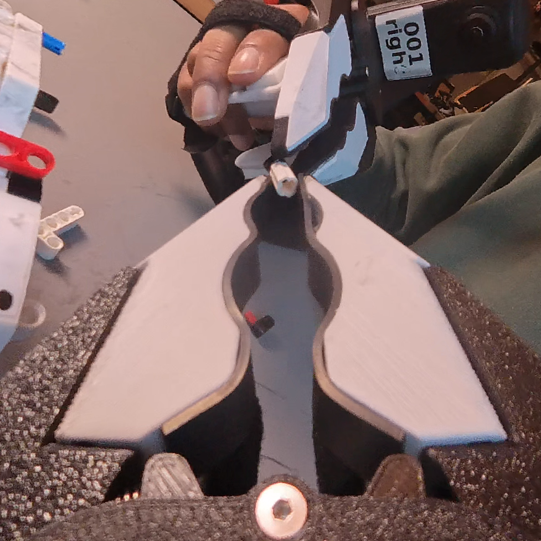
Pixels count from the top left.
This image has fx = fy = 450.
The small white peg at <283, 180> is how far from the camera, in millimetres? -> Looks like 136 millimetres.
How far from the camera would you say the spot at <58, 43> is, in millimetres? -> Somewhere near 154 millimetres.
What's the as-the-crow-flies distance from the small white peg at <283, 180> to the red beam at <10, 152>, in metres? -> Roughly 0.073 metres.
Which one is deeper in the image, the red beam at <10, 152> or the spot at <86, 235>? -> The spot at <86, 235> lies farther out.
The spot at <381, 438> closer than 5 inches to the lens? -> yes
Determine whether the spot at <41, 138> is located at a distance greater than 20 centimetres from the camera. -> yes
